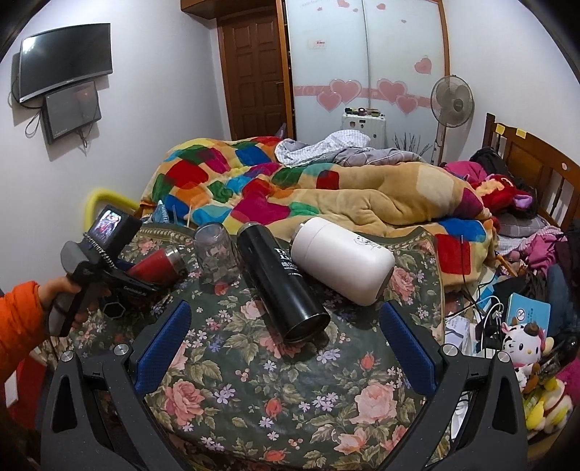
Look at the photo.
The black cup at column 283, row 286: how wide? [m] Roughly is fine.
roughly 0.06m

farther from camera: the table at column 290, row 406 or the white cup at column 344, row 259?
The white cup is the more distant one.

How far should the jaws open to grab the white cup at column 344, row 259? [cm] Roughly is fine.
Somewhere near 8cm.

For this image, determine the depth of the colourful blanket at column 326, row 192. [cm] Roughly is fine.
69cm.

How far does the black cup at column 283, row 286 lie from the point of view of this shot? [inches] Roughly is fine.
It's about 10in away.

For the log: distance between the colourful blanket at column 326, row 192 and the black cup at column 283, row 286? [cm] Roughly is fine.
49cm or so.

